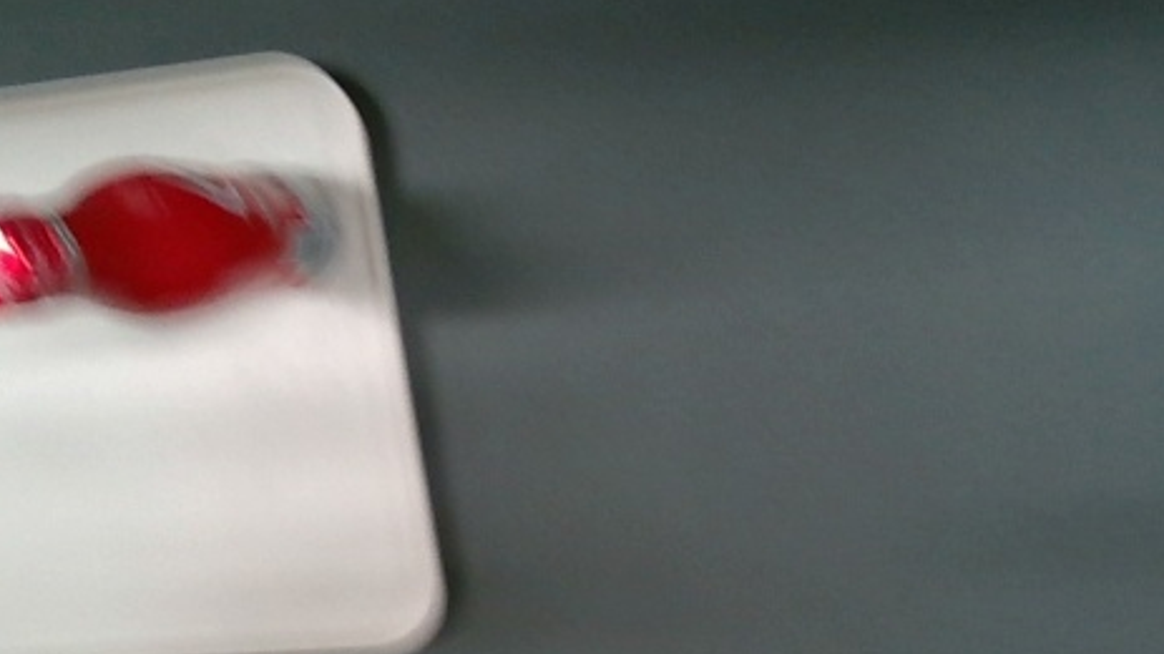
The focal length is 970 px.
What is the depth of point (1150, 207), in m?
0.39
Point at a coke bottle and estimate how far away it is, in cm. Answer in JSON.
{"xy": [157, 240], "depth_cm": 29.3}
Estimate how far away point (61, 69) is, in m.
0.40
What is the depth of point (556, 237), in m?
0.41
